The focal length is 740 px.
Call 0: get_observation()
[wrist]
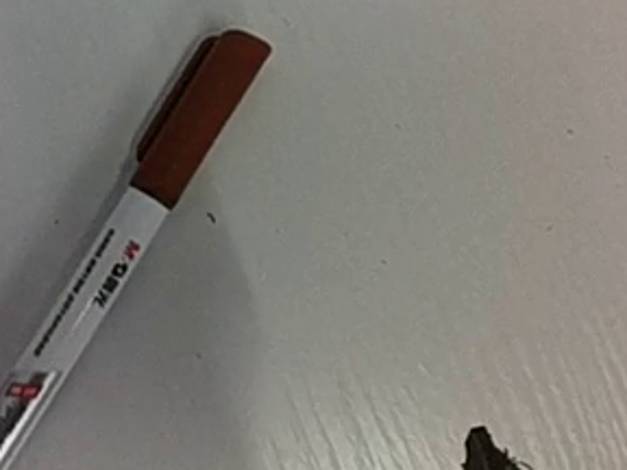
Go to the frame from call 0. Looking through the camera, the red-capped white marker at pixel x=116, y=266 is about 15.6 cm away.
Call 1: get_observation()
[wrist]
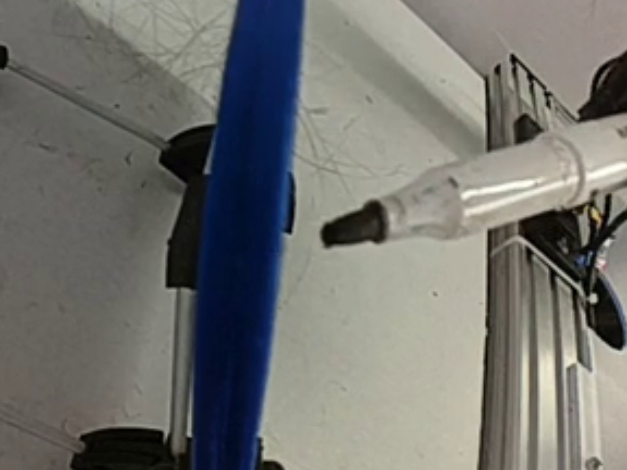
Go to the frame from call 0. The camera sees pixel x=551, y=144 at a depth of 18.6 cm.
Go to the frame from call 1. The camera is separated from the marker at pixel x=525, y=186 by 8.5 cm.
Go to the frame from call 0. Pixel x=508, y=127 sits 18.3 cm from the camera.
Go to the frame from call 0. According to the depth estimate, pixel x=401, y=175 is 17.5 cm from the camera.
